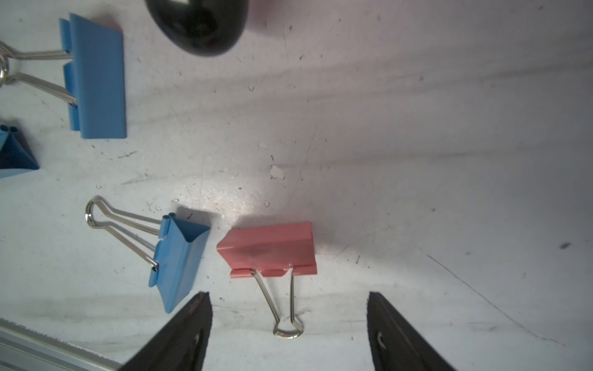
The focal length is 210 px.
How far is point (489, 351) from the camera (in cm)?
12.6
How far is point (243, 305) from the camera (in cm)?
13.7
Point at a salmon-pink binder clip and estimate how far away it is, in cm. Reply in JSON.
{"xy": [264, 250], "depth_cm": 10.9}
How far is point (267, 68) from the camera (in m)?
0.101
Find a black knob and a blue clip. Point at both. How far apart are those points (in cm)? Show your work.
Black knob: pixel (202, 25), depth ≈ 6.4 cm
Blue clip: pixel (182, 235), depth ≈ 11.3 cm
Gap across the image ≈ 7.8 cm
Depth gap = 11.3 - 6.4 = 4.9 cm
Distance = √(gap across the image² + depth gap²) = √(7.8² + 4.9²) = 9.2 cm
